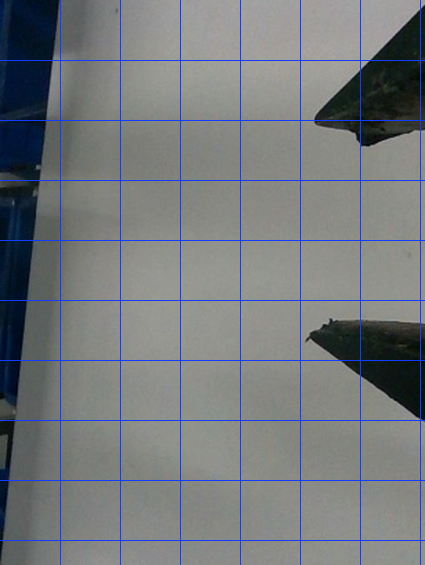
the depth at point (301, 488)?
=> ~29.8 cm.
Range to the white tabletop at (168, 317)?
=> ~35.9 cm.
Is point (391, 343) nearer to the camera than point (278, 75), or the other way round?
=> Point (391, 343).
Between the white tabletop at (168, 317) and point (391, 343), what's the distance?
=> ~28.6 cm.
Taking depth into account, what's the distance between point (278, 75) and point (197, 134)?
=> ~6.3 cm.
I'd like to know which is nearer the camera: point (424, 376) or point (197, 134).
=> Point (424, 376).
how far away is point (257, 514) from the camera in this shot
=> ~31.4 cm.
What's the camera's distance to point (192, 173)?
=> ~35.2 cm.
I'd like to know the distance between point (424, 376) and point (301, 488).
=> ~24.9 cm.
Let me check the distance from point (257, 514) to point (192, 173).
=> ~20.9 cm.
